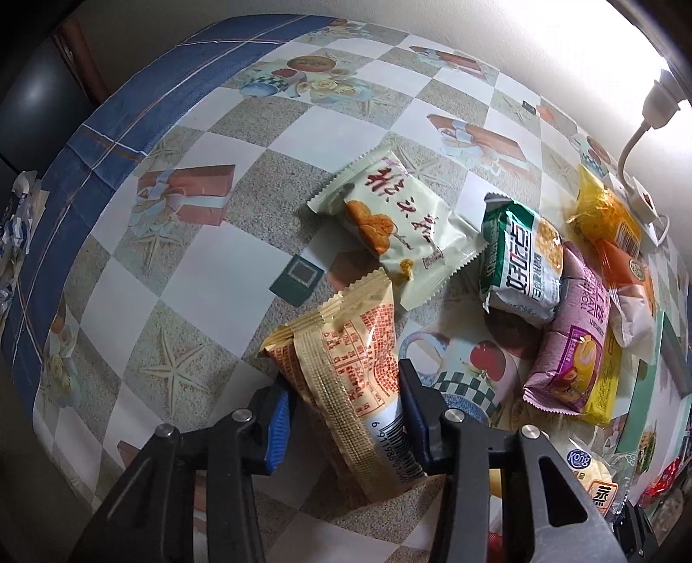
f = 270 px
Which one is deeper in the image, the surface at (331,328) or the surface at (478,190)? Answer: the surface at (478,190)
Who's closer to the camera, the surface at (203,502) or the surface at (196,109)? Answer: the surface at (203,502)
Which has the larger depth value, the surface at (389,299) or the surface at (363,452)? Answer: the surface at (389,299)
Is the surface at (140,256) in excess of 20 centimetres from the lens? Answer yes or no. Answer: no
